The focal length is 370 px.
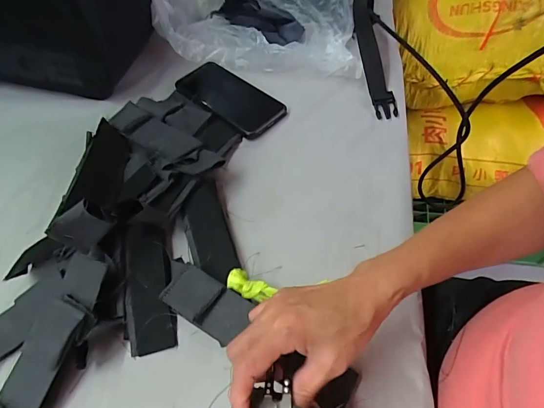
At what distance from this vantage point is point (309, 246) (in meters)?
0.415

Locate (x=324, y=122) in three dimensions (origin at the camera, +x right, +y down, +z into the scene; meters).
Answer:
(0.072, -0.110, 0.500)

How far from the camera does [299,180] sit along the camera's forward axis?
0.453 metres

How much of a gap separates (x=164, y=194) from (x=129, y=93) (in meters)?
0.233

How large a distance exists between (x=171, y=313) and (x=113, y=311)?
0.063 m

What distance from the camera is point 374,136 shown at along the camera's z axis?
48.8 centimetres

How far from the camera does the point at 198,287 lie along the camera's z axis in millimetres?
370

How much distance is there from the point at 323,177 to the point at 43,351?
0.340m

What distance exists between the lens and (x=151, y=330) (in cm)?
36.7

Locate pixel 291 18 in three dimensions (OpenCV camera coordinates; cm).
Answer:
(3.0, -28.9, 57.8)

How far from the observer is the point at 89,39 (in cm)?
47.9

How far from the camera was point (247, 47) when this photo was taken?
22.22 inches

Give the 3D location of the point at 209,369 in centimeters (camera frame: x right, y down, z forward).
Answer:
(-6.0, 15.7, 35.2)

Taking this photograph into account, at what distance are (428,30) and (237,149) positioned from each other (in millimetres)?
559

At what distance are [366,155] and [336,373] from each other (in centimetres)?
28.2

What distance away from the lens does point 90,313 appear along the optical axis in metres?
0.351

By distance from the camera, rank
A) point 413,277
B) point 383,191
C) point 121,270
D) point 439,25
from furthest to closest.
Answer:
point 439,25
point 383,191
point 121,270
point 413,277

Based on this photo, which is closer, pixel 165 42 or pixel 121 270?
pixel 121 270

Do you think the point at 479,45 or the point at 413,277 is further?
the point at 479,45

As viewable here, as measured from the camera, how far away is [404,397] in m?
0.331

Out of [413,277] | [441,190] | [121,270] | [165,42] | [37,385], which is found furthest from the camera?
[441,190]

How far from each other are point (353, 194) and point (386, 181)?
0.141 ft

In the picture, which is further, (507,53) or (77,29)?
(507,53)
